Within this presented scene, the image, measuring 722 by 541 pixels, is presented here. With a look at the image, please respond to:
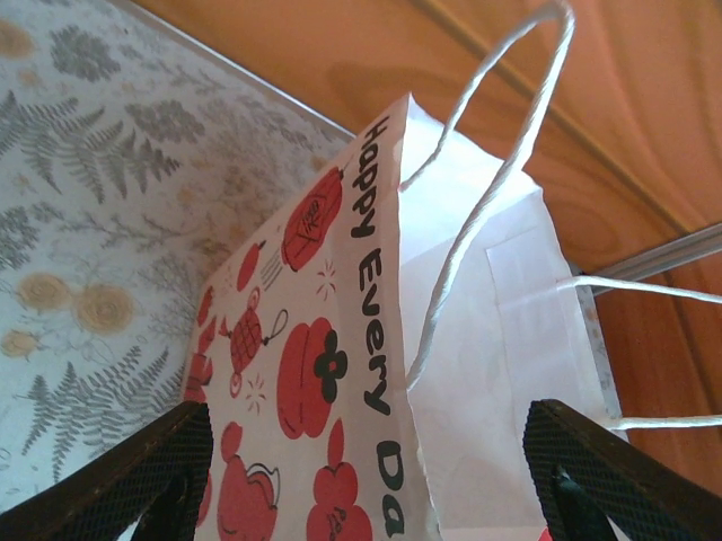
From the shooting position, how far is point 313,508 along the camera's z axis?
0.581ft

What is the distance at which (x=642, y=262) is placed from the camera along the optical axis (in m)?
0.862

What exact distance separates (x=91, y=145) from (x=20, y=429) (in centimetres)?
23.4

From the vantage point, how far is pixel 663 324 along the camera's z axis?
0.810m

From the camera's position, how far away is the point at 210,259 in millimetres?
407

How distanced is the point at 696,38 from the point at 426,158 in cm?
50.5

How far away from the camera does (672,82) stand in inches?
21.74

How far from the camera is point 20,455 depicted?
0.901ft

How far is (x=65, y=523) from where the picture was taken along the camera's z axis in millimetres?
52

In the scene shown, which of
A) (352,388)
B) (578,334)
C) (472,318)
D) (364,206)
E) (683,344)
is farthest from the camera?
(683,344)

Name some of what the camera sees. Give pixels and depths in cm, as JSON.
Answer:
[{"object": "bag", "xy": [339, 372], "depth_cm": 18.2}]

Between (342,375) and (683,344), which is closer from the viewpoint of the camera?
(342,375)

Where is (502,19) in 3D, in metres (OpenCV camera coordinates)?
(0.161, -0.285, 0.499)

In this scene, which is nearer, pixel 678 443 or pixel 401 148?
pixel 401 148

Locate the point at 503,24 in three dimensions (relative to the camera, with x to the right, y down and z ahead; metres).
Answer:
(0.163, -0.282, 0.503)

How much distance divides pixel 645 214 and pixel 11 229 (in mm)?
882

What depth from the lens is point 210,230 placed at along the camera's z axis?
1.372ft

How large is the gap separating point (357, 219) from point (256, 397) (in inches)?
4.41
